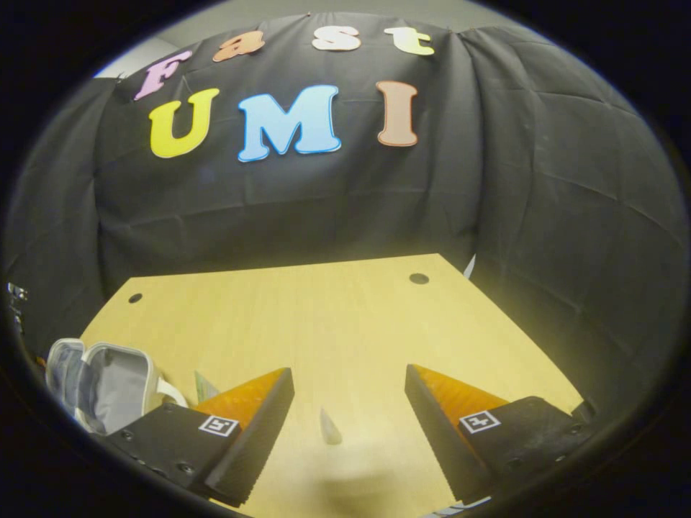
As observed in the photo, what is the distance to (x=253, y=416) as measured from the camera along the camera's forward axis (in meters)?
0.071

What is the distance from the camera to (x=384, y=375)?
12.43 inches

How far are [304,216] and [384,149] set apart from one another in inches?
14.61

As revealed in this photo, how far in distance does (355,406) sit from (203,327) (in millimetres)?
353

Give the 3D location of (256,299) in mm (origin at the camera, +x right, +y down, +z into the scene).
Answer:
(-208, 107, 497)

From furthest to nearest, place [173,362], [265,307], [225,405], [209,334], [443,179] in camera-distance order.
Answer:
[443,179] → [265,307] → [209,334] → [173,362] → [225,405]

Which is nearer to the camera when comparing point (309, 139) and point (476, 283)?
point (309, 139)

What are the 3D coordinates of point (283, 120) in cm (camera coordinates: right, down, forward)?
(-19.8, -50.7, 58.6)

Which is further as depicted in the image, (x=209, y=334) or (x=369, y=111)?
(x=369, y=111)

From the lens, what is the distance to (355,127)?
0.624 meters

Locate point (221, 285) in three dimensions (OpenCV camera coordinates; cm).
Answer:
(-33.3, 8.0, 54.4)

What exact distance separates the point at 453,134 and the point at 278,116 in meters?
0.590

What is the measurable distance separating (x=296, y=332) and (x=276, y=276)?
229 mm

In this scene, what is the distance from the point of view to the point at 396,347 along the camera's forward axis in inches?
14.65

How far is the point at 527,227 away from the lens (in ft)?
1.701

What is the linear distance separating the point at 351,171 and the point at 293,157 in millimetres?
195

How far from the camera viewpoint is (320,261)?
0.800m

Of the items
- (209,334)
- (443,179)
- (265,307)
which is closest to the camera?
(209,334)

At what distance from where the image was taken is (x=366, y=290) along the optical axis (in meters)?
0.538

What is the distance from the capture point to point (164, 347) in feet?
1.056

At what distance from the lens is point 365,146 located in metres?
0.659

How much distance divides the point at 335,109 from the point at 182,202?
24.91 inches

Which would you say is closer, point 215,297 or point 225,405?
point 225,405
